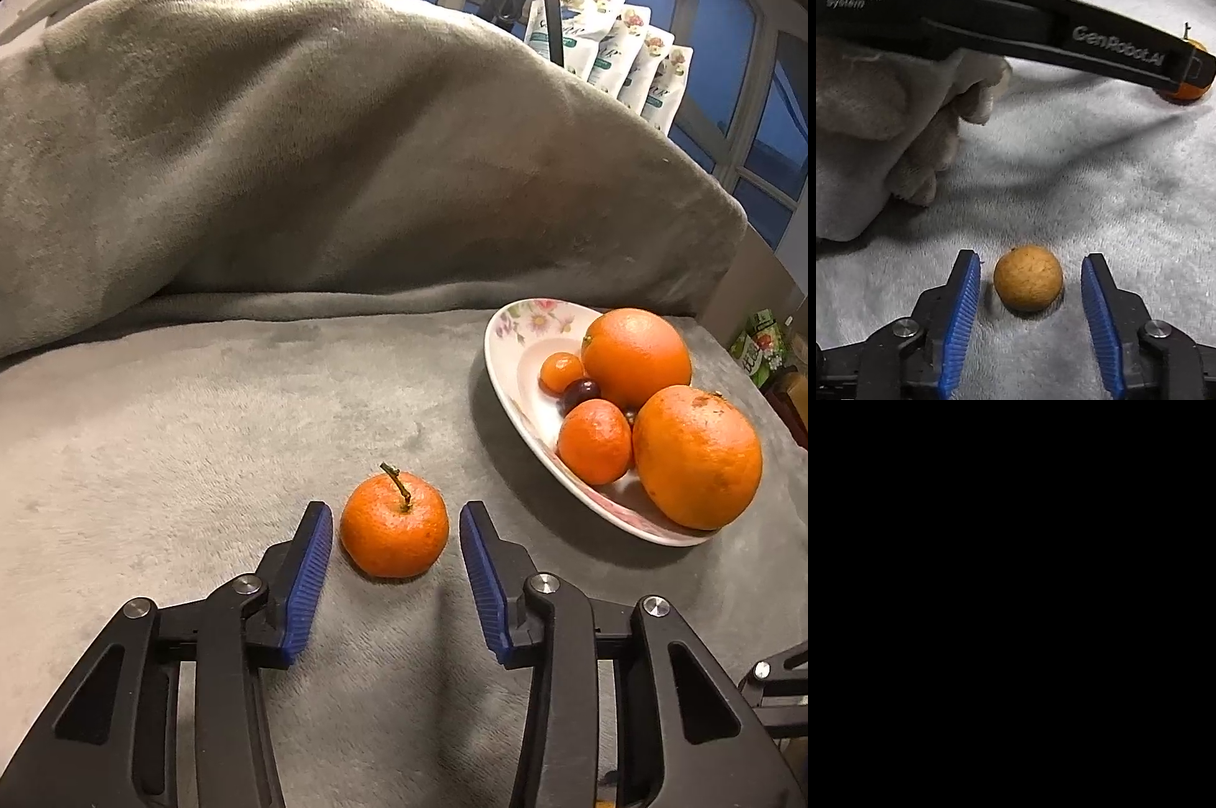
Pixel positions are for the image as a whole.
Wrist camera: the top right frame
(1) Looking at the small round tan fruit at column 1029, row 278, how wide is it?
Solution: 2.5 cm
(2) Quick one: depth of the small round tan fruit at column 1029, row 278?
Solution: 11.5 cm
